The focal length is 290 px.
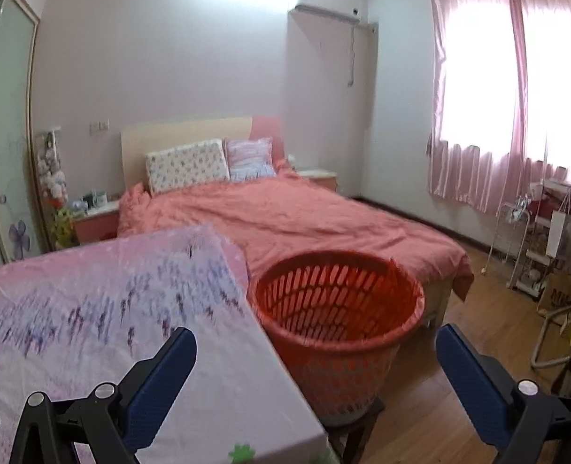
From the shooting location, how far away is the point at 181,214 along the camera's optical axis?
167.1 cm

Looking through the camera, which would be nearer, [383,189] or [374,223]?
[374,223]

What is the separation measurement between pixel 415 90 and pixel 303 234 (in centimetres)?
223.6

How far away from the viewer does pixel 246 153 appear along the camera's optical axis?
8.224ft

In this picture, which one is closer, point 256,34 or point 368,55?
point 256,34

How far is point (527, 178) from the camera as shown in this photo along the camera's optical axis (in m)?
1.615

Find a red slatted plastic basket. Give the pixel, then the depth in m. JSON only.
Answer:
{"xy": [339, 316], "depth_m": 0.601}

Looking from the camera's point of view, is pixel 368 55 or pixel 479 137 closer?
pixel 479 137

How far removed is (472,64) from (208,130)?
94.27 inches

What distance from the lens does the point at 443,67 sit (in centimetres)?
207.8

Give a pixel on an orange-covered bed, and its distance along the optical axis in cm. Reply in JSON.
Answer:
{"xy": [281, 222], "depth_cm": 150.4}

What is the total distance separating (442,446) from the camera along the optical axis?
695 millimetres

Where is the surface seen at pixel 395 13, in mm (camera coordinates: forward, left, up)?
(2399, -1132, 2492)

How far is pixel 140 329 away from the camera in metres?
0.337

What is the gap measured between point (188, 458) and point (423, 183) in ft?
9.706

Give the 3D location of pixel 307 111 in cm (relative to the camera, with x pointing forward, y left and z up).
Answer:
(286.1, -21.0, 126.7)

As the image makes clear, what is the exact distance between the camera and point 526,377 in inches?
33.95

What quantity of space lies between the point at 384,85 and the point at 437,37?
0.899m

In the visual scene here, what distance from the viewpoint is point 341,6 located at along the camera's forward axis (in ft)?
8.064
